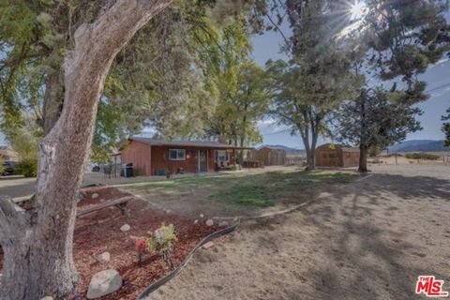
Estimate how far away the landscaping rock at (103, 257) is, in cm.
335.5
